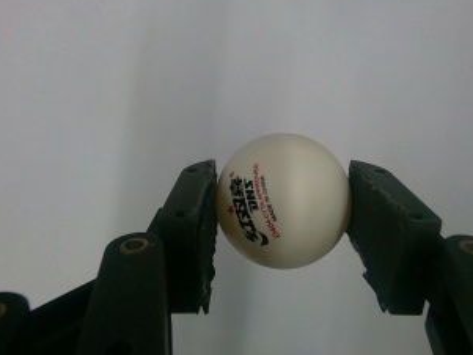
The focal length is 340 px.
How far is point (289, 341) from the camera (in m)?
0.237
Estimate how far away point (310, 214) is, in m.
0.080
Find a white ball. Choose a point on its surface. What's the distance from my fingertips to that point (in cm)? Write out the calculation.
Where the fingertips would meet: at (282, 189), depth ≈ 11.4 cm
White ball: at (283, 189), depth ≈ 8.0 cm
Forward = object depth - fingertip depth = 8.0 - 11.4 = -3.4 cm
Right of the fingertips ≈ -0.2 cm
Down from the fingertips ≈ -0.2 cm
Straight-line distance = √(forward² + right² + down²) = √((-3.4)² + (-0.2)² + (-0.2)²) = 3.4 cm
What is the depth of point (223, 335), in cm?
24.5
